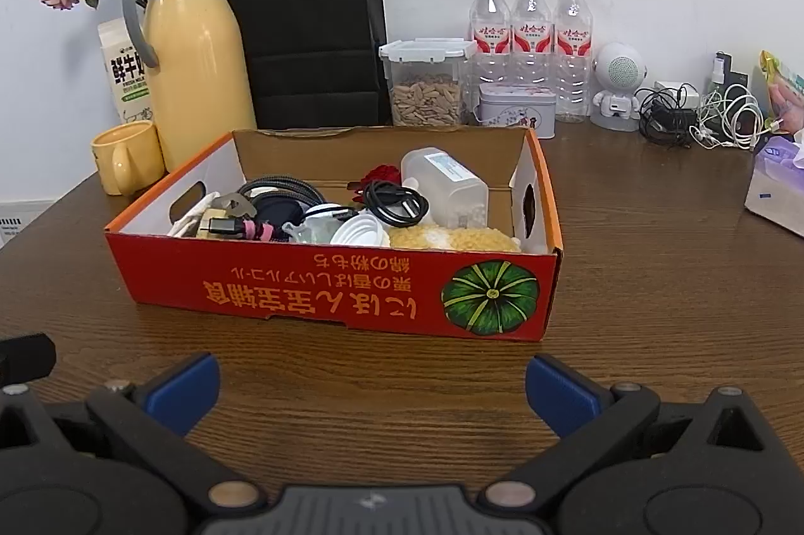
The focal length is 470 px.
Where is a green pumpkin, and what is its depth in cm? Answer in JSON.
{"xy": [487, 298], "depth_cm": 27.6}
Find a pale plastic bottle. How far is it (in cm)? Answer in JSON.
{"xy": [571, 18], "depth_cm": 59.2}
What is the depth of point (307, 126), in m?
0.681
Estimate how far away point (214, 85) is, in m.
0.545
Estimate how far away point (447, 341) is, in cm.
30.0
